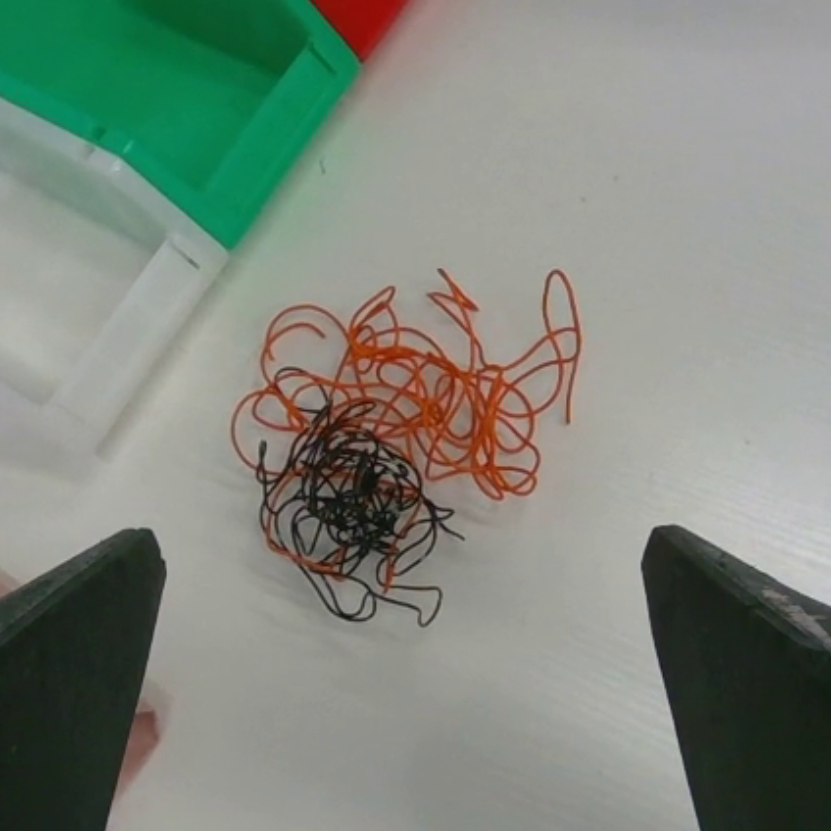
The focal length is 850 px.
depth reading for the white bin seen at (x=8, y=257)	45 centimetres
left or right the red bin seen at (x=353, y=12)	left
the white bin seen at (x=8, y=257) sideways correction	21 centimetres left
